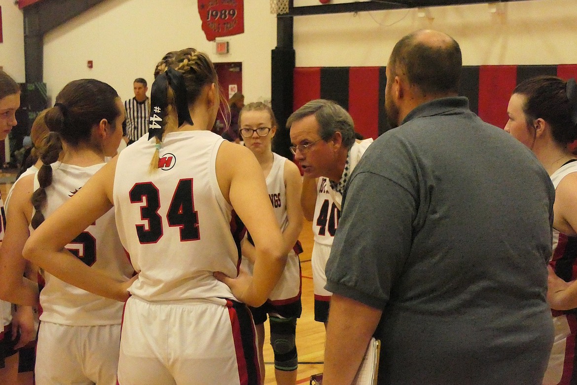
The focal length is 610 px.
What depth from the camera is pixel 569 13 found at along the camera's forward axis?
25.1ft

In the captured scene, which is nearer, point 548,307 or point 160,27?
point 548,307

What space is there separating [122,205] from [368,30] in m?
8.57

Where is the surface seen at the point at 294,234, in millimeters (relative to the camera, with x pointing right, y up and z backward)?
(32, -238, -3453)

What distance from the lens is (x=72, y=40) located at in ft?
50.2

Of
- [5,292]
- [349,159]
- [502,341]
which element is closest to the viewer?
[502,341]

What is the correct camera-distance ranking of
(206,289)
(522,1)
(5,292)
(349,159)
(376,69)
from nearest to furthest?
(206,289) < (5,292) < (349,159) < (522,1) < (376,69)

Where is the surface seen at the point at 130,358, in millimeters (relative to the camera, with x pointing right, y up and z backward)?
(-490, -512, -1896)

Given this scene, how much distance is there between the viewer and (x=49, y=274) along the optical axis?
2.25 metres

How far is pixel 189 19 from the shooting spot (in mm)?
12656

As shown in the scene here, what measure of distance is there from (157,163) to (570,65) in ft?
23.5

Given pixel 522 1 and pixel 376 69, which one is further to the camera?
pixel 376 69

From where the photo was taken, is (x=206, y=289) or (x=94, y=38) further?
(x=94, y=38)

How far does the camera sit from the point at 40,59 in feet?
52.0

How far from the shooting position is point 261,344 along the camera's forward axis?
3625 mm

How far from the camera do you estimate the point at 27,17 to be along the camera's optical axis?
15625 millimetres

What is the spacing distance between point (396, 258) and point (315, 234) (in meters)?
2.31

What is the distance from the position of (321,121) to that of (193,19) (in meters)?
10.1

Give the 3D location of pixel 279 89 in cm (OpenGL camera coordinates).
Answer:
(-16, 186, -1102)

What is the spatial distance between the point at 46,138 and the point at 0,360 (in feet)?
3.05

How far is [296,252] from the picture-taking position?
373 cm

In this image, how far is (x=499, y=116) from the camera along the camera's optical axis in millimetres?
8430

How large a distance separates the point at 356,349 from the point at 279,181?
214 centimetres
